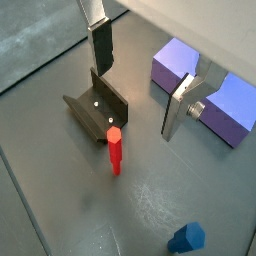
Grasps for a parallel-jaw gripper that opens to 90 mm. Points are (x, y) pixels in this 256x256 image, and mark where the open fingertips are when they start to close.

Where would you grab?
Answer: [[102, 150], [128, 147]]

